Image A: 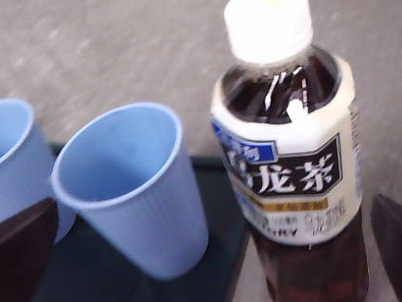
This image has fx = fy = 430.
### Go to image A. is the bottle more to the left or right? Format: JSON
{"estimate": "right"}

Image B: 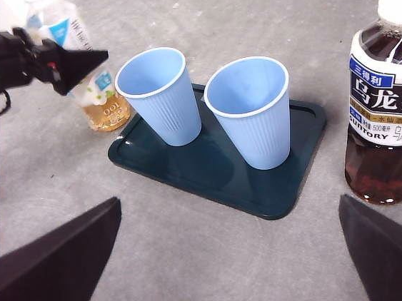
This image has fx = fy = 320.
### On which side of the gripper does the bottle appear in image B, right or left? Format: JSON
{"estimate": "left"}

